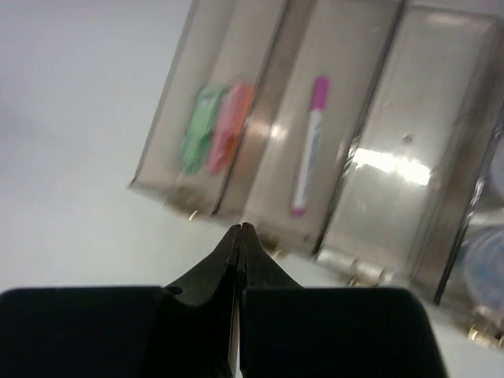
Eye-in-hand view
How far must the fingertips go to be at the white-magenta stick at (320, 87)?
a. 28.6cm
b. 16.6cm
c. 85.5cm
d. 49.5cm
b
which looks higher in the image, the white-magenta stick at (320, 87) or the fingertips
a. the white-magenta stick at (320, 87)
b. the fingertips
a
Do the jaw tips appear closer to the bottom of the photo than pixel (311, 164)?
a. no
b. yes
b
